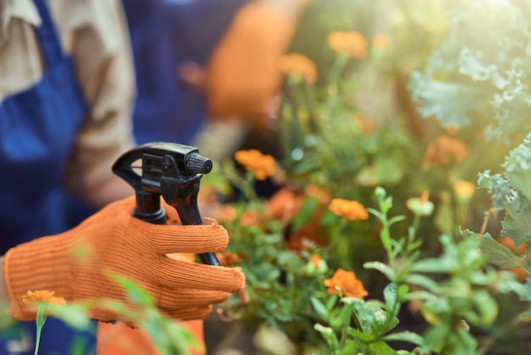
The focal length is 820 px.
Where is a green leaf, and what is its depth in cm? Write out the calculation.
Position in the image: (448, 95)
Opposite edges: (412, 92), (480, 106)
Size in the image = sqrt((480 - 412)^2 + (106 - 92)^2) = 69 px
Physical size ≈ 8.0 cm
Distance from the camera = focal length * physical size / size in the image = 820 * 8.0 / 69 = 95.1 cm
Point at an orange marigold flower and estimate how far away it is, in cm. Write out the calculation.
Position in the image: (445, 151)
Opposite edges: (424, 154), (466, 147)
Size in the image = sqrt((466 - 424)^2 + (154 - 147)^2) = 43 px
Physical size ≈ 5.6 cm
Distance from the camera = focal length * physical size / size in the image = 820 * 5.6 / 43 = 106.8 cm
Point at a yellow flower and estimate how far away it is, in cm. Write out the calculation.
Position in the image: (42, 298)
Opposite edges: (22, 296), (65, 301)
Size in the image = sqrt((65 - 22)^2 + (301 - 296)^2) = 43 px
Physical size ≈ 3.6 cm
Distance from the camera = focal length * physical size / size in the image = 820 * 3.6 / 43 = 68.7 cm
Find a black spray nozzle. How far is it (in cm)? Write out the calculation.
Position in the image: (165, 182)
Opposite edges: (137, 147), (218, 264)
Size in the image = sqrt((218 - 137)^2 + (264 - 147)^2) = 142 px
Physical size ≈ 12.6 cm
Distance from the camera = focal length * physical size / size in the image = 820 * 12.6 / 142 = 72.8 cm
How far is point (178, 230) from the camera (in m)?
0.722
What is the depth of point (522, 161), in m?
0.658
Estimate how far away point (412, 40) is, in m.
1.217
